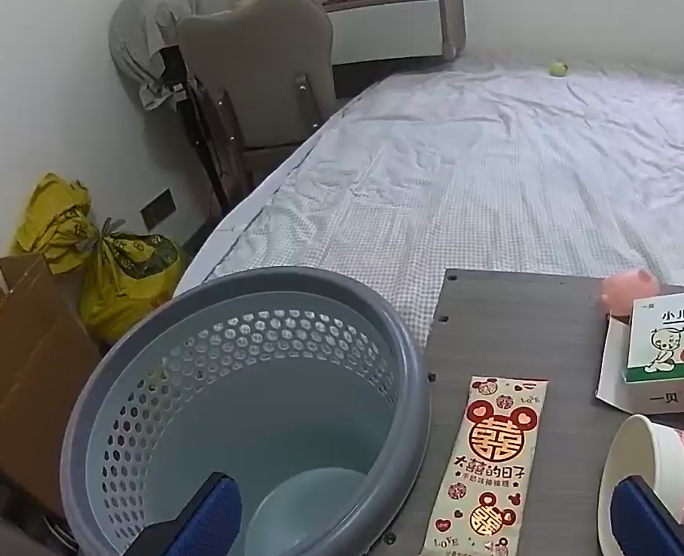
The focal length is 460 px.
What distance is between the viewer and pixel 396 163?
80.5 cm

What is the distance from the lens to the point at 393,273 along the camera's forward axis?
1.793ft

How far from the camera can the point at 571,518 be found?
0.19 m

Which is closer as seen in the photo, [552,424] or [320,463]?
[552,424]

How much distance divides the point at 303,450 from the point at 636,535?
420 mm

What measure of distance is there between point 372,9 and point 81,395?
1.33 metres

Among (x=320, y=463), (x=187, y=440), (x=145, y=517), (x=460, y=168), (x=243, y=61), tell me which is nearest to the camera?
(x=145, y=517)

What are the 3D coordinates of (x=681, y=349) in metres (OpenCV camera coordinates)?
(0.195, 0.036, 0.212)

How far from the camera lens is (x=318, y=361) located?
16.05 inches

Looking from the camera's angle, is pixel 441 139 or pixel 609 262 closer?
pixel 609 262

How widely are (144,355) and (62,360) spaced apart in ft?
2.49

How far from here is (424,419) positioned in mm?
242

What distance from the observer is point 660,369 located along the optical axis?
0.21 m

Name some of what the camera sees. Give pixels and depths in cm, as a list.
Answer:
- grey perforated bin (246,440): 43.7 cm
- chair (261,63): 118.9 cm

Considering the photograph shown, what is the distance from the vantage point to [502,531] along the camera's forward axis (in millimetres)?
191

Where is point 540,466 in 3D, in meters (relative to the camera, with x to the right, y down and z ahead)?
(0.108, 0.103, 0.223)

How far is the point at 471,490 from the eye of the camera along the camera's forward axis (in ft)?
0.69

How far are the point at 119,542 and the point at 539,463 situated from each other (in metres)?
0.27
